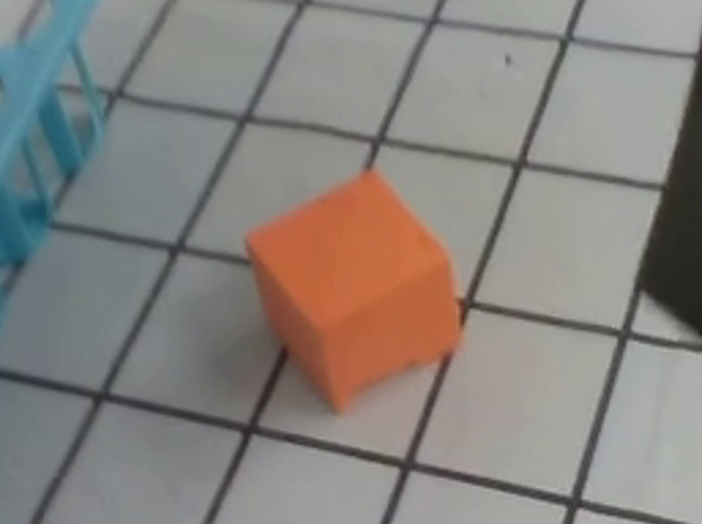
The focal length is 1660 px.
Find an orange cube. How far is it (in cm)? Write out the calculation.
Pixel: (353, 287)
Edge pixels: (312, 201), (403, 372)
Span in the image = √((403 - 312)² + (372 - 201)²) = 194 px
True span ≈ 4.6 cm
Depth = focal length · true span / span in the image = 1660 · 4.6 / 194 = 39.4 cm
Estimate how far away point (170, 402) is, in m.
0.40
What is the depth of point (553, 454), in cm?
38.1
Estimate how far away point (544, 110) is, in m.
0.45
